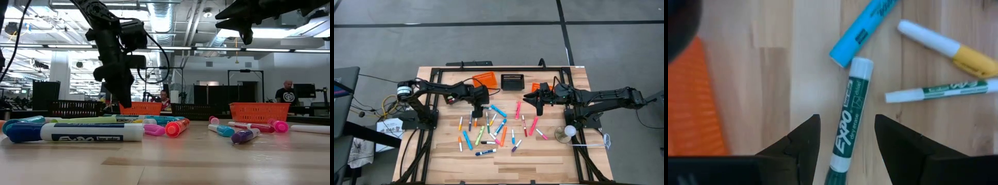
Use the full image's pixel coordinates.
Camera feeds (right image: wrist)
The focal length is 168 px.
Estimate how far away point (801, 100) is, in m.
0.151
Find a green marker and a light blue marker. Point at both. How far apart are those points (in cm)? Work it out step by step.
Green marker: at (845, 128), depth ~ 13.1 cm
Light blue marker: at (861, 31), depth ~ 13.2 cm
Offset in the image plane ~ 7.8 cm
Depth offset = 13.2 - 13.1 = 0.1 cm
Straight-line distance = sqrt(offset in the image plane**2 + depth offset**2) = sqrt(7.8**2 + 0.1**2) = 7.8 cm
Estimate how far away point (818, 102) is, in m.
0.149
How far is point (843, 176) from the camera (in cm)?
13.4
